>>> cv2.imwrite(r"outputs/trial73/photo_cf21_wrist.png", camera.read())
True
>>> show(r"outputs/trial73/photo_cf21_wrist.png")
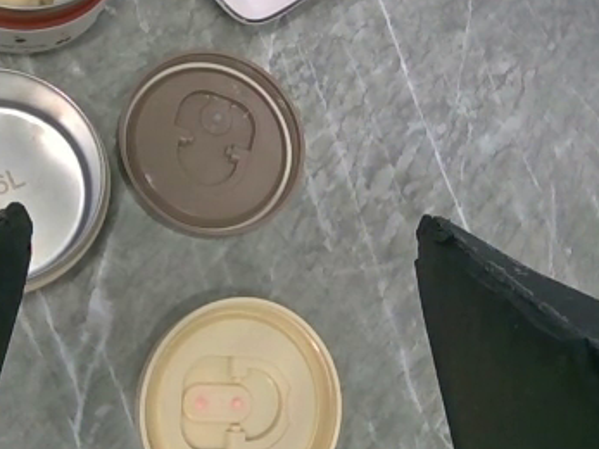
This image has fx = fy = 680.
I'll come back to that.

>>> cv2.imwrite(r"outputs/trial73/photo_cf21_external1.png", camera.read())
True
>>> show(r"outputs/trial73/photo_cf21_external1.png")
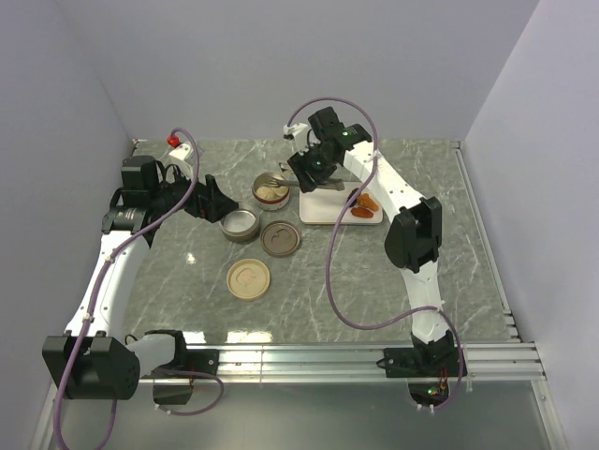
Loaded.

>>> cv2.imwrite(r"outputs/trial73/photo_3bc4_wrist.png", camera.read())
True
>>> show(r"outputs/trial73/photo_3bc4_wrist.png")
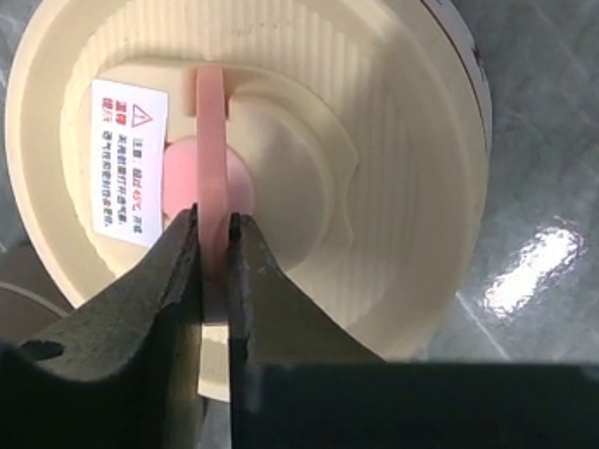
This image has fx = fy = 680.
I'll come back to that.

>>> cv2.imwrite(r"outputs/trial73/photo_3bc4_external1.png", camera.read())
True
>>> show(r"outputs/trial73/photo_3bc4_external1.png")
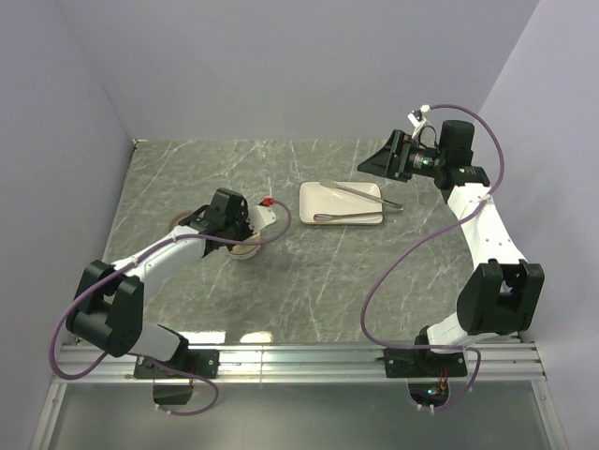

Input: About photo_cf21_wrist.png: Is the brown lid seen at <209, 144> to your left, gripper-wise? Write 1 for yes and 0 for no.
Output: 1
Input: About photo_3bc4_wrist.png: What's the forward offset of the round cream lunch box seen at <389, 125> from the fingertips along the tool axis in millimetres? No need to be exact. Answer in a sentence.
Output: The round cream lunch box seen at <389, 125> is 11 mm ahead.
